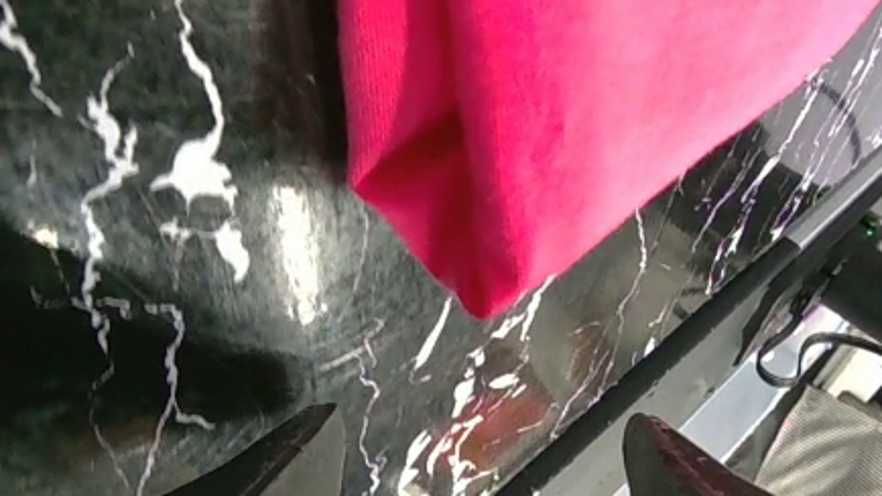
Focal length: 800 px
The forward offset of the crimson cloth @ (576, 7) from the gripper's fingertips along the tool axis is 10 mm.
The crimson cloth lies to the gripper's right.
